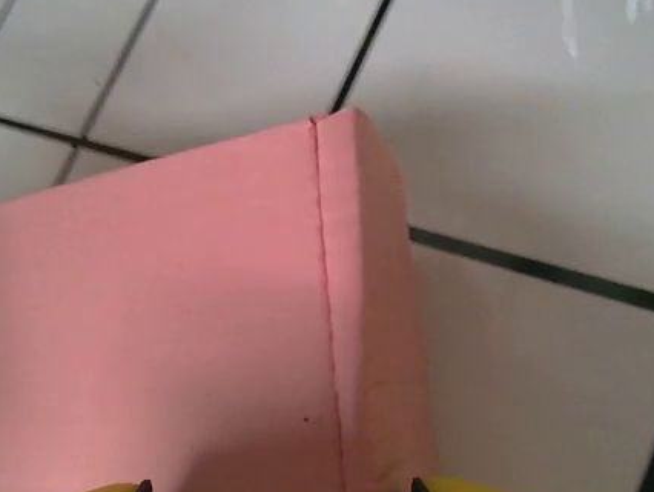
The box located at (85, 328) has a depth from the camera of 107 millimeters.
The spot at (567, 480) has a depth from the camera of 118 millimeters.
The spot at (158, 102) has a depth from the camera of 209 millimeters.
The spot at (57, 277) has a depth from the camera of 112 millimeters.
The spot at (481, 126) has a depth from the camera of 154 millimeters.
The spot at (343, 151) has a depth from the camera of 97 millimeters.
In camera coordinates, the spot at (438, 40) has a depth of 169 millimeters.
